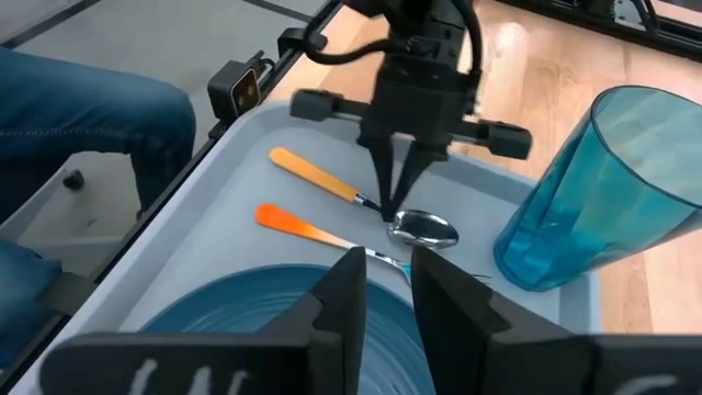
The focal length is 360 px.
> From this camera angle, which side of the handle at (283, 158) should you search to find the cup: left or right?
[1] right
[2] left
1
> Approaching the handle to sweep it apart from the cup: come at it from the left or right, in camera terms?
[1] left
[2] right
2
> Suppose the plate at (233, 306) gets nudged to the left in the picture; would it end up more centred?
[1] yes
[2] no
2
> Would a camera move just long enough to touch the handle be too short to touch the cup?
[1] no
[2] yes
1
